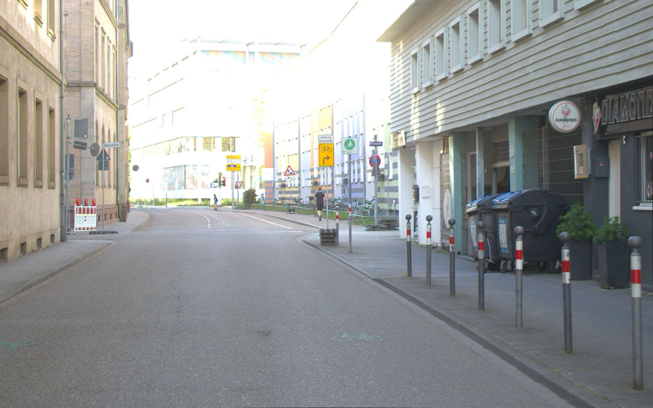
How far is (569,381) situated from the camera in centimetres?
943

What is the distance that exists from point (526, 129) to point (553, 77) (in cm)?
293

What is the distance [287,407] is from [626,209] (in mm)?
10796

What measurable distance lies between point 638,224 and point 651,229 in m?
0.51

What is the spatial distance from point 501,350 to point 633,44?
6.54 metres

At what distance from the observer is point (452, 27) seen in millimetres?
28944

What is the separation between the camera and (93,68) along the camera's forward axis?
48.1m

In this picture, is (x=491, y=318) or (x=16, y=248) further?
(x=16, y=248)

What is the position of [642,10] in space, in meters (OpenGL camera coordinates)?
(4.32, 2.55, -15.80)

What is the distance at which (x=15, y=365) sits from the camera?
10.7 m

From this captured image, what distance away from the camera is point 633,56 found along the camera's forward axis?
16.2 meters

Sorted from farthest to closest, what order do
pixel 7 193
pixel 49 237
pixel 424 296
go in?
pixel 49 237 > pixel 7 193 > pixel 424 296

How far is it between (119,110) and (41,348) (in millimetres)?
43860

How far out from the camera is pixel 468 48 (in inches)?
1074

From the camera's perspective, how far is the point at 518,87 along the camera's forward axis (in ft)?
73.4

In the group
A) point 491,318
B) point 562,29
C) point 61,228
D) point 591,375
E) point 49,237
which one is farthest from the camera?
point 61,228

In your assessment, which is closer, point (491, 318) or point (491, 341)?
point (491, 341)

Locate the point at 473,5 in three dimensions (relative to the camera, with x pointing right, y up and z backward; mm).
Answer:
(3381, 4381, -26446)

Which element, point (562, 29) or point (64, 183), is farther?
point (64, 183)

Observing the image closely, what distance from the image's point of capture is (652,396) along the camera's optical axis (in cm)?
855

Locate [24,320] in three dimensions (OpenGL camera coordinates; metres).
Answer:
(-3.81, -1.52, -14.84)

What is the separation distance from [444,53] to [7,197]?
39.5 feet

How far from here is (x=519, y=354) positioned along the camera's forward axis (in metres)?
10.9
